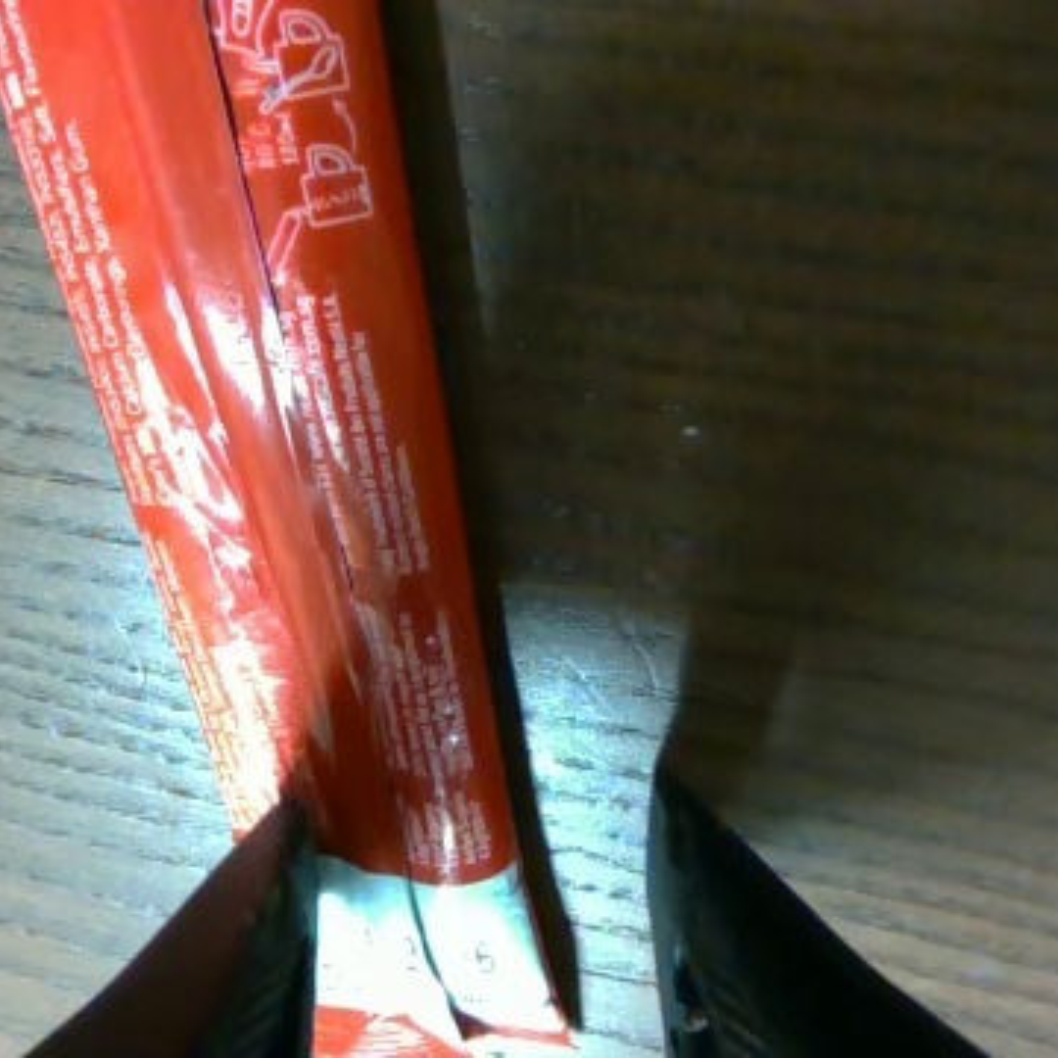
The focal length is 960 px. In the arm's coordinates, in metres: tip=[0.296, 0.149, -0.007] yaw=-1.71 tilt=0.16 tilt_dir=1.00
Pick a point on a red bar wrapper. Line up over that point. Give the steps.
Red bar wrapper: at (204, 119)
Going straight down, the gripper lands at: (456, 874)
Error right in the image ≈ -0.019 m
Error up in the image ≈ 0.069 m
Image right, in the arm's axes = (cos(yaw), sin(yaw)) = (cos(-1.71), sin(-1.71)) = (-0.139, -0.990)
Image up, in the arm's axes = (-sin(yaw), cos(yaw)) = (0.990, -0.139)
Move = error right × image right + error up × image up = -0.019 × (-0.139, -0.990) + 0.069 × (0.990, -0.139) = (0.071, 0.009) m
New position = tip + move = (0.296, 0.149) + (0.071, 0.009) = (0.367, 0.158) m
Distance to move = √(0.071² + 0.009²) = 0.072 m
Lined up to begin with (within 0.02 m)? 0.072 ≥ 0.02, so no
